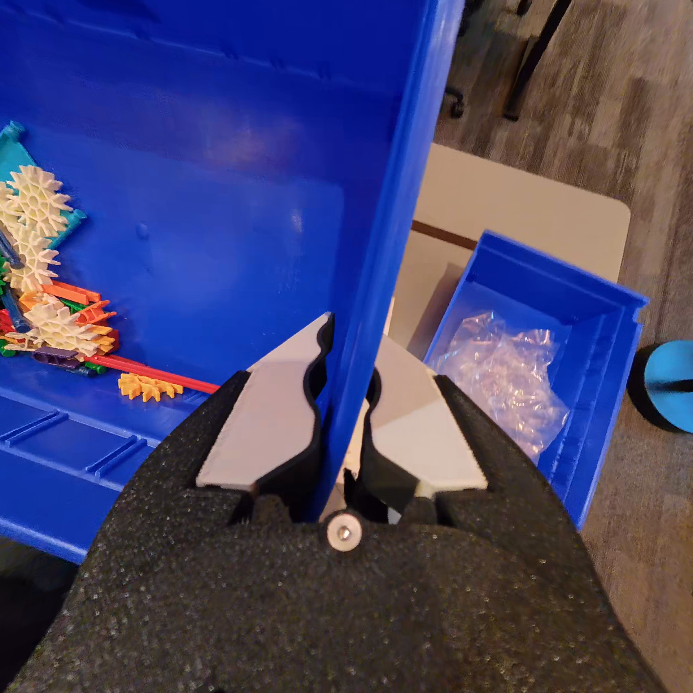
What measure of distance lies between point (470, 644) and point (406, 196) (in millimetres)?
78

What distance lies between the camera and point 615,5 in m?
1.67

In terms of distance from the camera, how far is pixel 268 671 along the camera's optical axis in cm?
3.8

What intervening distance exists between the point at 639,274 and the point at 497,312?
4.656 feet

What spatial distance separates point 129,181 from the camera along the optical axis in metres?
0.16

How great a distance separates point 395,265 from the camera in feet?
0.23

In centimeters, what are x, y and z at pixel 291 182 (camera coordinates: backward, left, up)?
(-15.4, 2.9, 8.7)

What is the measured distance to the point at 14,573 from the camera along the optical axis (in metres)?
0.35

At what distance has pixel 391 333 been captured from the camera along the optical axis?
44.4cm

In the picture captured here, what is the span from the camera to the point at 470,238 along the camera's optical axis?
47.7 centimetres

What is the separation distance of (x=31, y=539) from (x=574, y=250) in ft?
2.13

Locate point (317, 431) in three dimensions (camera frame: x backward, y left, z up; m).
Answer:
(-0.075, 0.008, -0.022)

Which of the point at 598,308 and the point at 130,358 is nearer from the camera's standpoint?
the point at 130,358

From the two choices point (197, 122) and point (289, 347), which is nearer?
point (289, 347)

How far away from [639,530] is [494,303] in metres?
1.33

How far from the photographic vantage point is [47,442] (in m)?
0.14

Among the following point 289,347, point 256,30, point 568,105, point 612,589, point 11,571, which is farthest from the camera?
point 568,105
